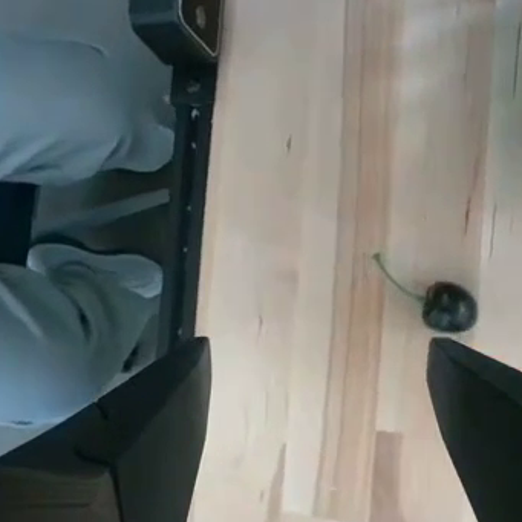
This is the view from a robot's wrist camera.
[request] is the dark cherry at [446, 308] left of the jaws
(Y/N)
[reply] N
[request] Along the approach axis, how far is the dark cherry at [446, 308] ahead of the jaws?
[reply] 11.0 centimeters along the approach axis.
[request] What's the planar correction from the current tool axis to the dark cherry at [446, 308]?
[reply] Move the gripper 6.1 centimeters to the right and 3.7 centimeters down.
